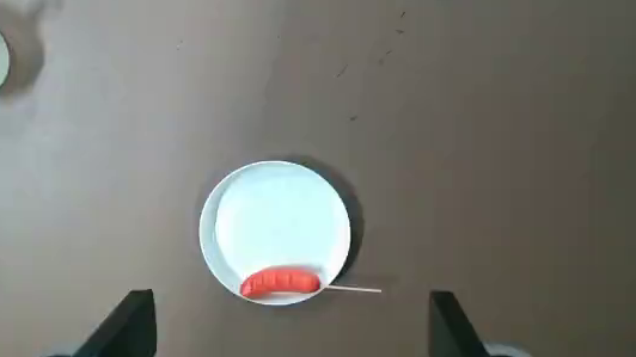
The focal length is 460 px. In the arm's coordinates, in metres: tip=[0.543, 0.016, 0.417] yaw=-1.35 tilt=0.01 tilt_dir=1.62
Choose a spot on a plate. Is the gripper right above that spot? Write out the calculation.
Plate: pixel (273, 214)
Going straight down, the gripper lands at: (316, 139)
Error right in the picture ~ -0.056 m
Error up in the picture ~ -0.093 m
Picture right, in the arm's axes = (cos(yaw), sin(yaw)) = (cos(-1.35), sin(-1.35)) = (0.219, -0.976)
Picture up, in the arm's axes = (-sin(yaw), cos(yaw)) = (0.976, 0.219)
Move = error right * picture right + error up * picture up = -0.056 * (0.219, -0.976) + (-0.093) * (0.976, 0.219) = (-0.103, 0.034) m
New position = tip + move = (0.543, 0.016) + (-0.103, 0.034) = (0.440, 0.050) m
Distance to move = sqrt((-0.103)**2 + 0.034**2) = 0.108 m
Lined up (within 0.02 m)? 0.108 >= 0.02, so no
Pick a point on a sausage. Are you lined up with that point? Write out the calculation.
Sausage: pixel (275, 279)
Going straight down, the gripper lands at: (316, 139)
Error right in the picture ~ -0.052 m
Error up in the picture ~ -0.170 m
Picture right, in the arm's axes = (cos(yaw), sin(yaw)) = (cos(-1.35), sin(-1.35)) = (0.219, -0.976)
Picture up, in the arm's axes = (-sin(yaw), cos(yaw)) = (0.976, 0.219)
Move = error right * picture right + error up * picture up = -0.052 * (0.219, -0.976) + (-0.170) * (0.976, 0.219) = (-0.177, 0.014) m
New position = tip + move = (0.543, 0.016) + (-0.177, 0.014) = (0.366, 0.030) m
Distance to move = sqrt((-0.177)**2 + 0.014**2) = 0.178 m
Lined up (within 0.02 m)? 0.178 >= 0.02, so no
